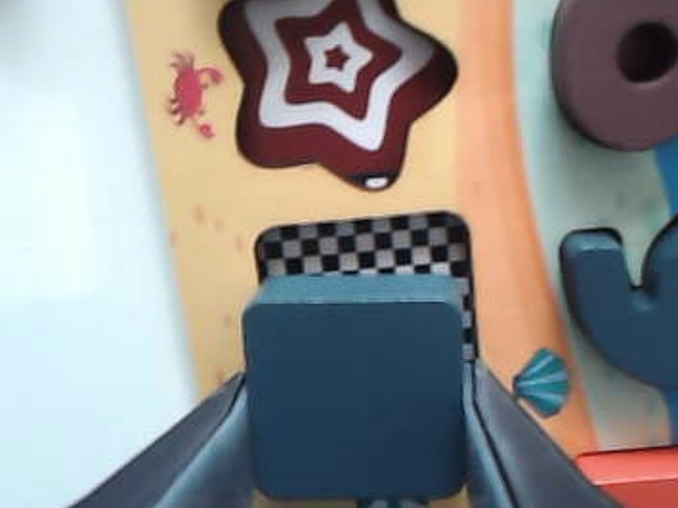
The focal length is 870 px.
From where the picture was taken, the cube located at (358, 386) is about 11.4 centimetres away.
Of the spot at pixel (484, 375) and the spot at pixel (113, 409), the camera is closer to the spot at pixel (484, 375).
The estimated depth of the spot at pixel (254, 83) from the camera is 14.1 centimetres.
